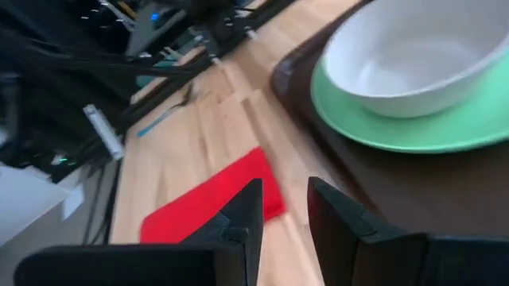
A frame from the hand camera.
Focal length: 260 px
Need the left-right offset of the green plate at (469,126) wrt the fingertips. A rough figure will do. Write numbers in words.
Right by nineteen centimetres

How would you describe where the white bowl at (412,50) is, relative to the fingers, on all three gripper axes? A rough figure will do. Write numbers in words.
Right by eighteen centimetres, up by five centimetres, forward by twenty-four centimetres

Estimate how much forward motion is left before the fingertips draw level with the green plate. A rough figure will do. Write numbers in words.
Thirteen centimetres

